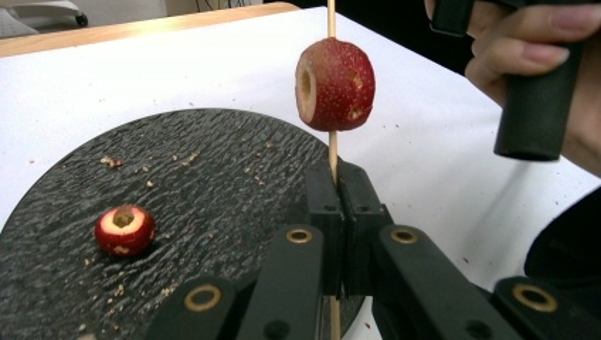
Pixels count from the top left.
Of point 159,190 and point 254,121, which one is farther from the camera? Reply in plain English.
Ranking point 254,121 and point 159,190 by depth, the farther comes out as point 254,121.
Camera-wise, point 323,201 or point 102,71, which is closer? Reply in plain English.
Between point 323,201 and point 102,71, the lens is nearest to point 323,201.
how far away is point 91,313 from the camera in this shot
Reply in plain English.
In camera coordinates, point 91,313 has a depth of 14.6 cm.
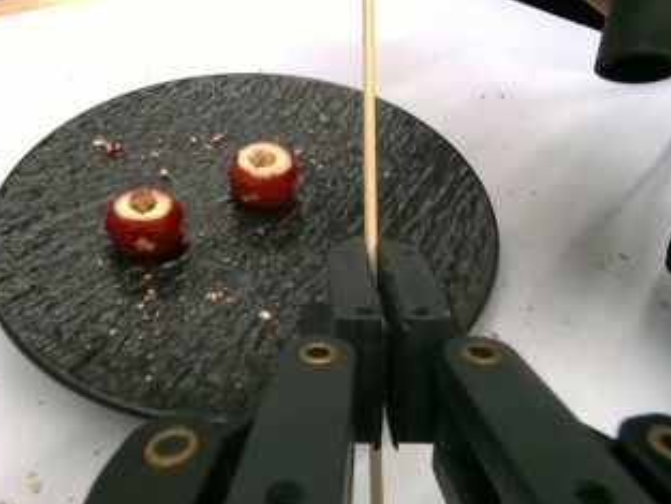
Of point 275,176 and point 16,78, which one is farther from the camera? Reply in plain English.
Ranking point 16,78 and point 275,176 by depth, the farther comes out as point 16,78.
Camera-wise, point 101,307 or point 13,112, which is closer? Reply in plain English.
Between point 101,307 and point 13,112, the lens is nearest to point 101,307.
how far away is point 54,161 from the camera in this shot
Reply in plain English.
In camera coordinates, point 54,161 has a depth of 20.4 cm.
